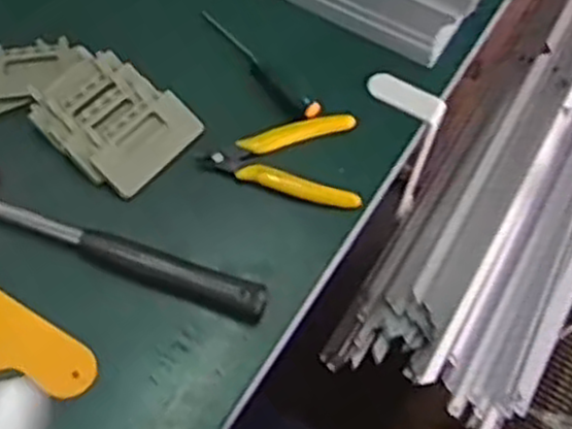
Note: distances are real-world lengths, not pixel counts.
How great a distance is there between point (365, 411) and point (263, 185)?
1.238ft

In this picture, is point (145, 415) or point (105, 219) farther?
point (105, 219)

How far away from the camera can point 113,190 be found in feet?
1.900

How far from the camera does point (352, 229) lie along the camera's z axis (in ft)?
1.930

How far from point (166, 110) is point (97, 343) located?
184mm

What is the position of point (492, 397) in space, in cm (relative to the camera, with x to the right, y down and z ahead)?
(17.1, 15.2, 68.2)

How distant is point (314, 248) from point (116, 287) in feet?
0.469

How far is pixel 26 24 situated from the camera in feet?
2.395

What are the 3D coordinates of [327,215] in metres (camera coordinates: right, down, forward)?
(0.030, 0.000, 0.587)

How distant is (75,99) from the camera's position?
1.950ft

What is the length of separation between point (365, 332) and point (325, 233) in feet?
0.590

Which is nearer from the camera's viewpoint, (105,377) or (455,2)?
(105,377)

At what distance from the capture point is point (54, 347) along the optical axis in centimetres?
52.0

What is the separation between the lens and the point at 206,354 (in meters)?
0.531

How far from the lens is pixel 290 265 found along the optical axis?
1.880 ft

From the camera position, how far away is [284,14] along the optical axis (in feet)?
2.430

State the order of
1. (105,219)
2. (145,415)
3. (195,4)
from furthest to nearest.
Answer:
1. (195,4)
2. (105,219)
3. (145,415)

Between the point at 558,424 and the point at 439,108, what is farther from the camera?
the point at 558,424

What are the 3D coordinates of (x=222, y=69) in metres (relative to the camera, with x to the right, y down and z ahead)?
(-0.062, -0.141, 0.777)

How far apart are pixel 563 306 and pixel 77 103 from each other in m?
0.463

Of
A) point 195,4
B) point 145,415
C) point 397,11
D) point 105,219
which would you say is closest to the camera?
point 145,415

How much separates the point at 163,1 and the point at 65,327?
0.356 metres

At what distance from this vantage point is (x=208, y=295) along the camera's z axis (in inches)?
21.23
